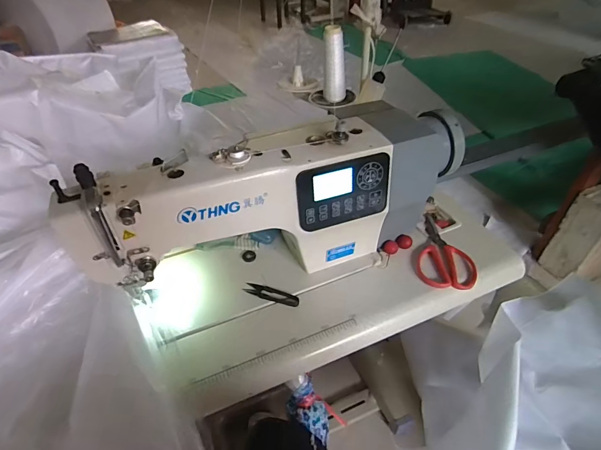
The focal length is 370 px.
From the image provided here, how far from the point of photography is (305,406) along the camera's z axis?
2.308ft

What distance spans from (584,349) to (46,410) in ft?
3.049

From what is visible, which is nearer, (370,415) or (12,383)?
(12,383)

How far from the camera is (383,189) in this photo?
576 mm

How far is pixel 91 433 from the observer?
1.530 ft

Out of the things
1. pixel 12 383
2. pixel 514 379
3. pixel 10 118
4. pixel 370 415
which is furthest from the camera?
pixel 370 415

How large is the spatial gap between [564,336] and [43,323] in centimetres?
97.4

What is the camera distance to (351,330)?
0.572 m

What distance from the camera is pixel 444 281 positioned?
629mm

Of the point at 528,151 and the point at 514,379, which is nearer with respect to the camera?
the point at 514,379

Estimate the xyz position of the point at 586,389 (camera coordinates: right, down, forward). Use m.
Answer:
(0.564, 0.325, 0.728)

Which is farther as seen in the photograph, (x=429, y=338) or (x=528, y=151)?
(x=528, y=151)

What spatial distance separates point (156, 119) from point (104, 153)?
162 millimetres

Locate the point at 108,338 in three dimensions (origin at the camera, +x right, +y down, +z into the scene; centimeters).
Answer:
(-27.0, 16.0, 51.9)

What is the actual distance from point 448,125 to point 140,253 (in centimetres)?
51.3

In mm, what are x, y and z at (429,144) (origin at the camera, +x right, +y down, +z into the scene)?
(221, -138, 630)

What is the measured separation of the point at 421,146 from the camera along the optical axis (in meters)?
0.639

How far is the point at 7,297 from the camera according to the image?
0.530m

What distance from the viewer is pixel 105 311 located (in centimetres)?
54.3

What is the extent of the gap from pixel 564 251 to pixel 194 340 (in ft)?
5.003

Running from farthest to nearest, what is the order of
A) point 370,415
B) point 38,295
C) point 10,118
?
point 370,415
point 10,118
point 38,295

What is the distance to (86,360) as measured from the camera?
0.510m

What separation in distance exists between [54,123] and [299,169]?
0.734 metres
